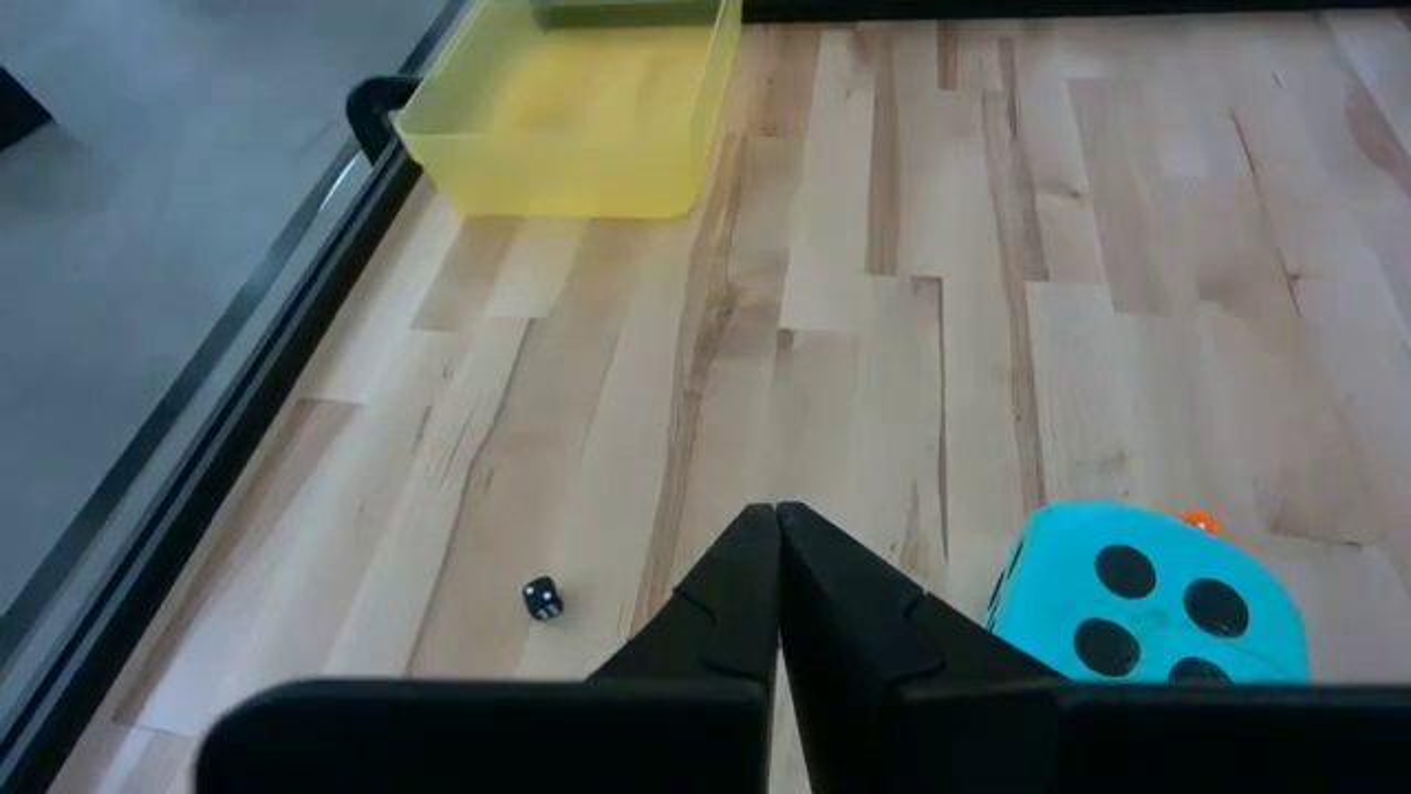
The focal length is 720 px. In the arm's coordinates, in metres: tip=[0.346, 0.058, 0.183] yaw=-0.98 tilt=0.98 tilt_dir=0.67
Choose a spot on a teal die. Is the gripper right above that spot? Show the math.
Teal die: at (1134, 603)
Going straight down, the gripper lands at: (801, 758)
Error right in the picture ≈ 0.102 m
Error up in the picture ≈ 0.027 m
Picture right, in the arm's axes = (cos(yaw), sin(yaw)) = (cos(-0.98), sin(-0.98)) = (0.557, -0.830)
Picture up, in the arm's axes = (-sin(yaw), cos(yaw)) = (0.830, 0.557)
Move = error right × picture right + error up × picture up = 0.102 × (0.557, -0.830) + 0.027 × (0.830, 0.557) = (0.079, -0.070) m
Goal = tip + move = (0.346, 0.058) + (0.079, -0.070) = (0.425, -0.012) m
Distance to move = √(0.079² + (-0.070)²) = 0.106 m
Lined up (within 0.02 m)? 0.106 ≥ 0.02, so no
